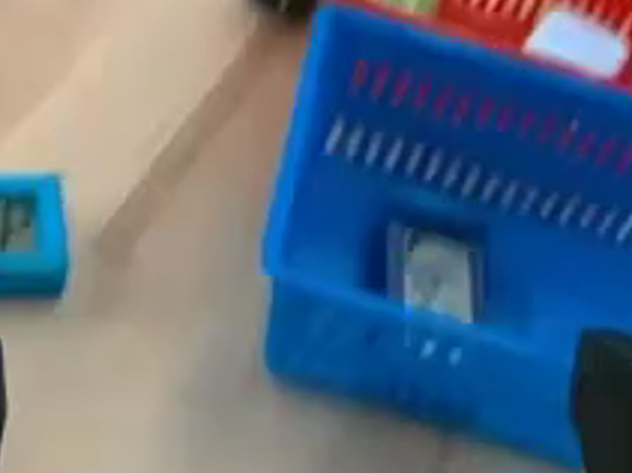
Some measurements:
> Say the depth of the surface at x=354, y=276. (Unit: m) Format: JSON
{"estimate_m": 0.310}
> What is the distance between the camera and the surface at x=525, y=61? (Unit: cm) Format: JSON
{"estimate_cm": 31.3}
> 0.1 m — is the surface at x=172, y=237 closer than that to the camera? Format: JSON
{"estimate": false}
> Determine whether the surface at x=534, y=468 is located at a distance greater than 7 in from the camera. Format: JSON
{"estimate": true}
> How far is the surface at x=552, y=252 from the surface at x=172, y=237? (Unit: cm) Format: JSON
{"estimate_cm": 13.1}
